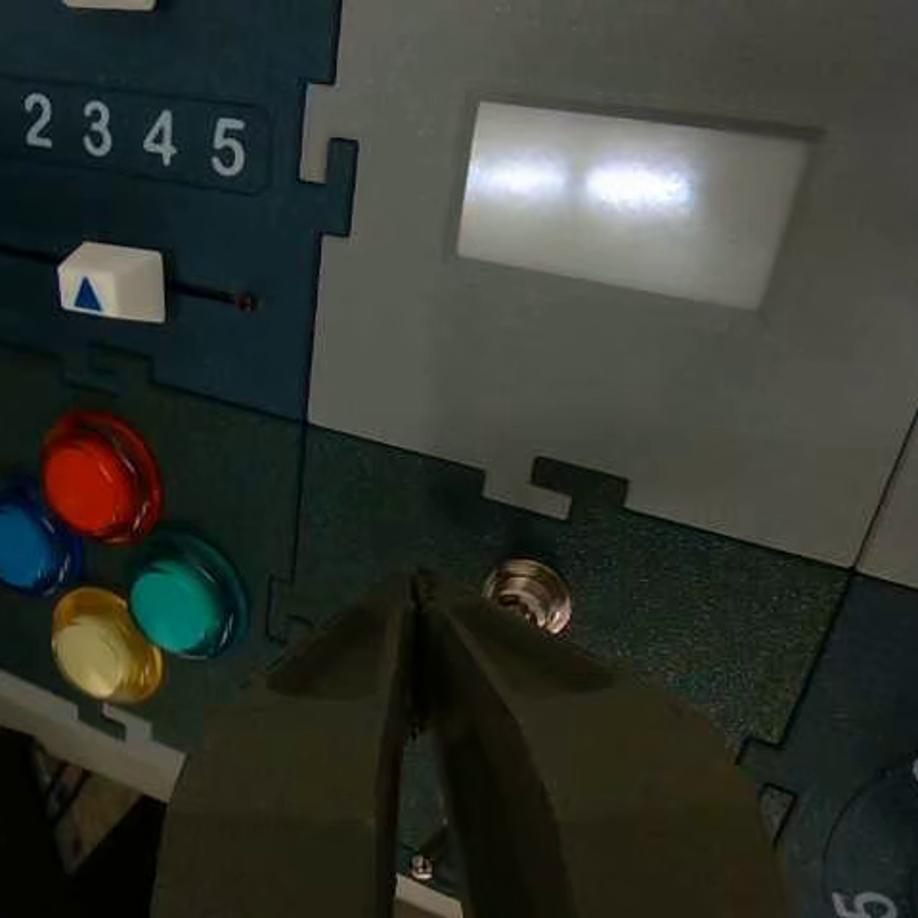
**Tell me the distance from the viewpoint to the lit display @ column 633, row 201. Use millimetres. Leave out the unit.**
129

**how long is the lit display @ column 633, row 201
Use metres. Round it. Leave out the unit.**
0.05

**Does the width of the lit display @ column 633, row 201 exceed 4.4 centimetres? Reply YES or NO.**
NO

